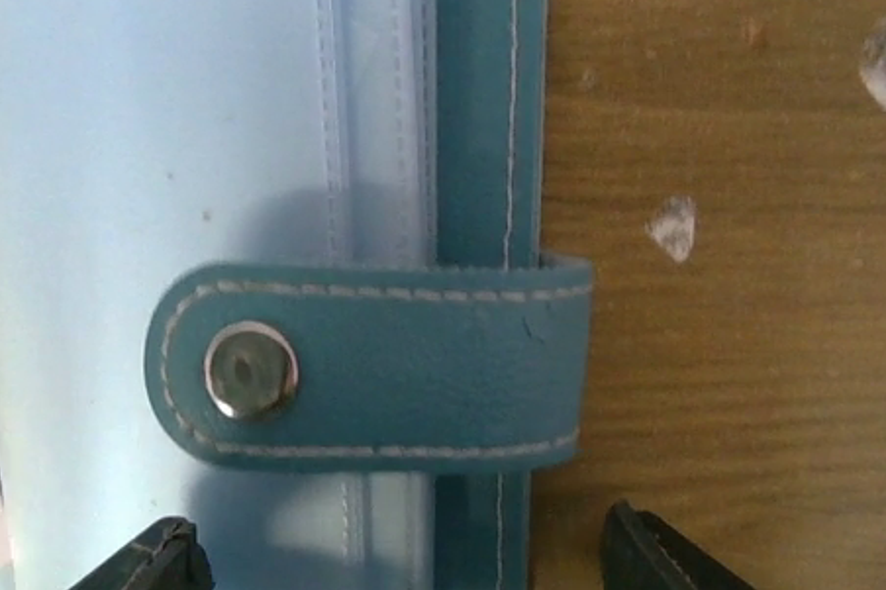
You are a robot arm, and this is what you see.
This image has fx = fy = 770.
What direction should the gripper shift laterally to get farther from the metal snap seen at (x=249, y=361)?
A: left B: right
B
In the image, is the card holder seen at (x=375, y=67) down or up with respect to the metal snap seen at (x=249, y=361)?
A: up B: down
A
